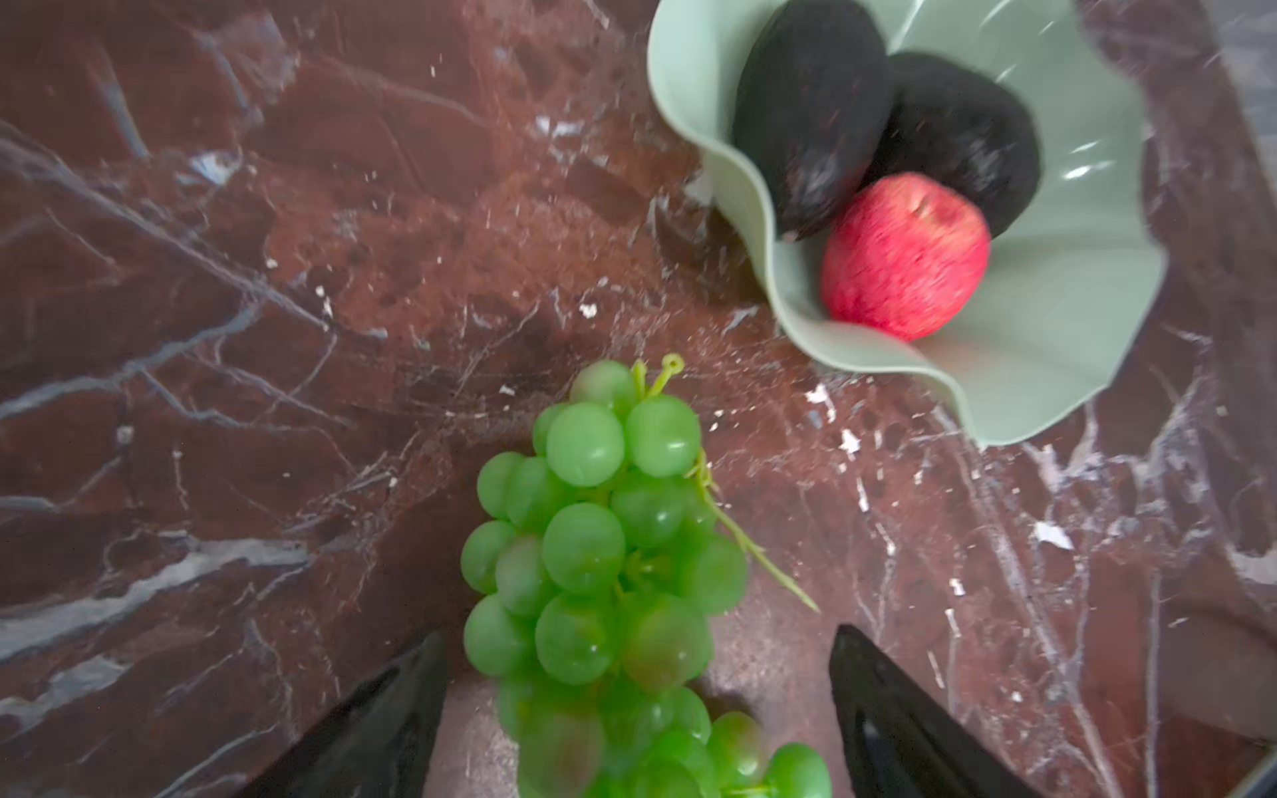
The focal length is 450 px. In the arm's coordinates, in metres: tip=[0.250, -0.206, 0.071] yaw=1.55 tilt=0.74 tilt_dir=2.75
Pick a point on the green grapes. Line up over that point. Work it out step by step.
Green grapes: pixel (600, 540)
Going straight down, the gripper lands at: (630, 654)
Error right in the image ≈ -0.005 m
Error up in the image ≈ 0.022 m
Image right, in the arm's axes = (cos(yaw), sin(yaw)) = (cos(1.55), sin(1.55)) = (0.021, 1.000)
Image up, in the arm's axes = (-sin(yaw), cos(yaw)) = (-1.000, 0.021)
Move = error right × image right + error up × image up = -0.005 × (0.021, 1.000) + 0.022 × (-1.000, 0.021) = (-0.022, -0.005) m
Target = tip + move = (0.250, -0.206) + (-0.022, -0.005) = (0.228, -0.211) m
Length of the move = √((-0.022)² + (-0.005)²) = 0.023 m
Lined up already (within 0.02 m)? 0.023 ≥ 0.02, so no
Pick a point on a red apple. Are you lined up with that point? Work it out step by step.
Red apple: pixel (906, 254)
Going straight down, the gripper lands at: (630, 654)
Error right in the image ≈ 0.107 m
Error up in the image ≈ 0.110 m
Image right, in the arm's axes = (cos(yaw), sin(yaw)) = (cos(1.55), sin(1.55)) = (0.021, 1.000)
Image up, in the arm's axes = (-sin(yaw), cos(yaw)) = (-1.000, 0.021)
Move = error right × image right + error up × image up = 0.107 × (0.021, 1.000) + 0.110 × (-1.000, 0.021) = (-0.108, 0.109) m
Target = tip + move = (0.250, -0.206) + (-0.108, 0.109) = (0.142, -0.097) m
Length of the move = √((-0.108)² + 0.109²) = 0.153 m
Lined up (within 0.02 m)? 0.153 ≥ 0.02, so no
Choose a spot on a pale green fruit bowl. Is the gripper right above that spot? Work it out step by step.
Pale green fruit bowl: pixel (1035, 330)
Going straight down, the gripper lands at: (630, 654)
Error right in the image ≈ 0.187 m
Error up in the image ≈ 0.096 m
Image right, in the arm's axes = (cos(yaw), sin(yaw)) = (cos(1.55), sin(1.55)) = (0.021, 1.000)
Image up, in the arm's axes = (-sin(yaw), cos(yaw)) = (-1.000, 0.021)
Move = error right × image right + error up × image up = 0.187 × (0.021, 1.000) + 0.096 × (-1.000, 0.021) = (-0.092, 0.189) m
Target = tip + move = (0.250, -0.206) + (-0.092, 0.189) = (0.158, -0.017) m
Length of the move = √((-0.092)² + 0.189²) = 0.210 m
Lined up (within 0.02 m)? 0.210 ≥ 0.02, so no
